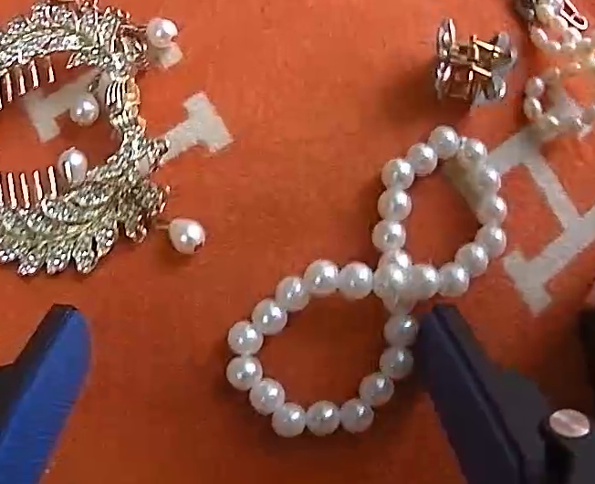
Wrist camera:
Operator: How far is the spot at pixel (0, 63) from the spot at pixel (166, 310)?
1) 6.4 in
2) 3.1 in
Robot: 2)
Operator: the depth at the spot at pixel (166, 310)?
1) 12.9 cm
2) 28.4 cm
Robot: 1)
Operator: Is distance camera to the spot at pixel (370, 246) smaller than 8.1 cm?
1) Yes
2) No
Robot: 2)
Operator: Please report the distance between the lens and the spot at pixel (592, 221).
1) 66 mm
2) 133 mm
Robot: 2)
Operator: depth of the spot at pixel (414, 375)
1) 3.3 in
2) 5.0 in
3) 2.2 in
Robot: 2)
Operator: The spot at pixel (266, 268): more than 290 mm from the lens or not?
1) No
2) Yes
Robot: 1)
